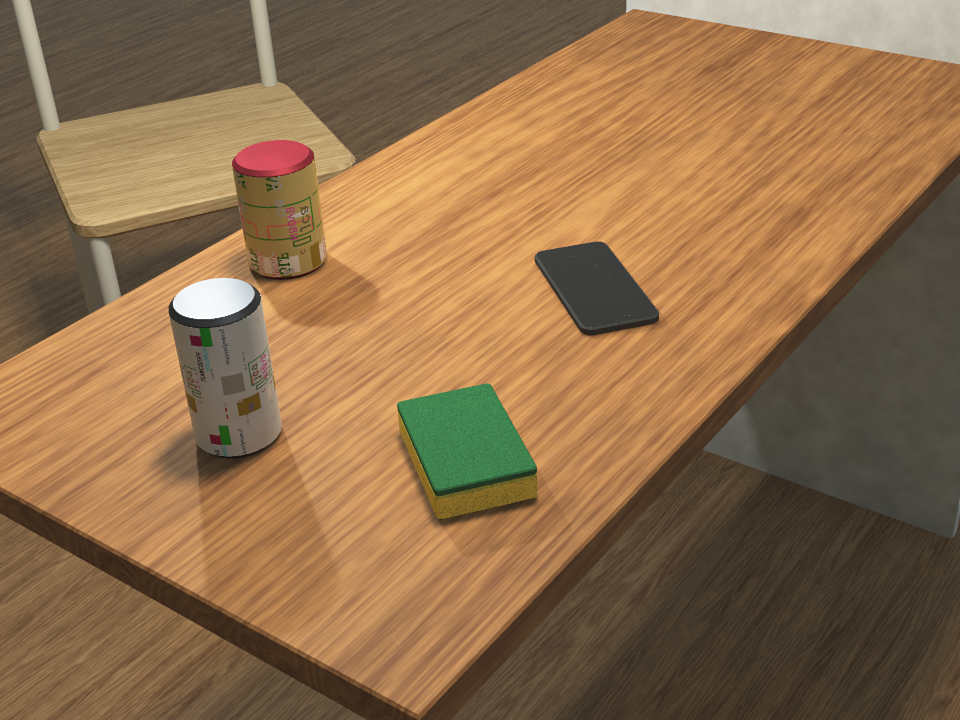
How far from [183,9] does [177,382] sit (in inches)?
133.86

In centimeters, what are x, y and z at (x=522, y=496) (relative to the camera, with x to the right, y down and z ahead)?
(3.0, 9.5, 91.2)

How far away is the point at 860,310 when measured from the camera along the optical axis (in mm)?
1811

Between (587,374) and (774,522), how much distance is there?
100.0 cm

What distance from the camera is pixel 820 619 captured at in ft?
5.836

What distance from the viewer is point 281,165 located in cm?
115.0

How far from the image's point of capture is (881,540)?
1907 millimetres

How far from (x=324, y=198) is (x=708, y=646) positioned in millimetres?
827

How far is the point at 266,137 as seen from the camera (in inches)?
82.91

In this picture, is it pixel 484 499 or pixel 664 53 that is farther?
pixel 664 53

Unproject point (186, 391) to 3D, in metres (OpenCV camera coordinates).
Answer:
(-0.215, 0.023, 0.957)

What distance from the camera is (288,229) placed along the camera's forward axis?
1172 mm

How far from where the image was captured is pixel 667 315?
111.6 cm

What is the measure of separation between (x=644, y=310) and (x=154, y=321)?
0.429 metres

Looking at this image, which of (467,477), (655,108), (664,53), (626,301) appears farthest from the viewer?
(664,53)

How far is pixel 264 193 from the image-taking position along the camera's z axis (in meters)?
1.151

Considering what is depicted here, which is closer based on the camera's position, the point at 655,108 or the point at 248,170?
the point at 248,170
